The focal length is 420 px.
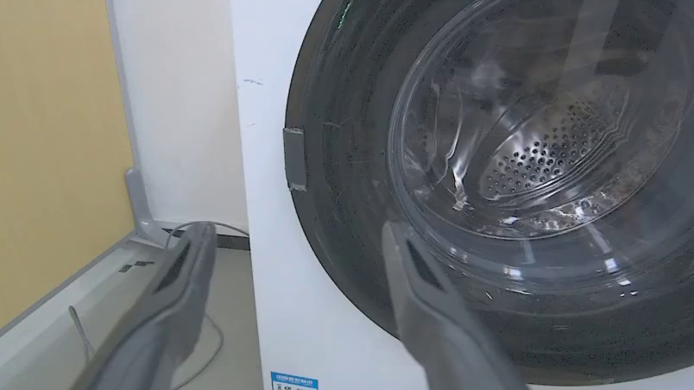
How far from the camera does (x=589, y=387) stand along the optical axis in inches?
19.55

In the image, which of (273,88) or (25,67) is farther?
(25,67)

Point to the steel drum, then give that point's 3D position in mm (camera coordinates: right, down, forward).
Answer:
(552,152), at (212, -44, 459)

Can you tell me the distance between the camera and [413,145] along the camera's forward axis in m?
0.452

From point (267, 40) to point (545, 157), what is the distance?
307 mm

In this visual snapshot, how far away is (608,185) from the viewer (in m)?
0.469

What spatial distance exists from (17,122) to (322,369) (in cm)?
70.5

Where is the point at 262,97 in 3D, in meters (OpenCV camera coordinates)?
(-0.084, -0.096, 0.417)

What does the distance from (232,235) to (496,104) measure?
87.6 centimetres

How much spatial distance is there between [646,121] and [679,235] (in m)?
0.116

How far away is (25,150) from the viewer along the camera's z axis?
29.47 inches

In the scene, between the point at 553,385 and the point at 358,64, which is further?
the point at 553,385

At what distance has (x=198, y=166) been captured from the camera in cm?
108.0

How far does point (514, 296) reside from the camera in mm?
465

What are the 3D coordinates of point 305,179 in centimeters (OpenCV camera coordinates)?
(-4.0, -1.5, 40.6)

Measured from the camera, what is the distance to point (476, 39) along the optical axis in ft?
1.306

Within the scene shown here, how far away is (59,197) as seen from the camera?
844 millimetres

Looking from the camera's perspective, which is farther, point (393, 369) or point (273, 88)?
point (393, 369)
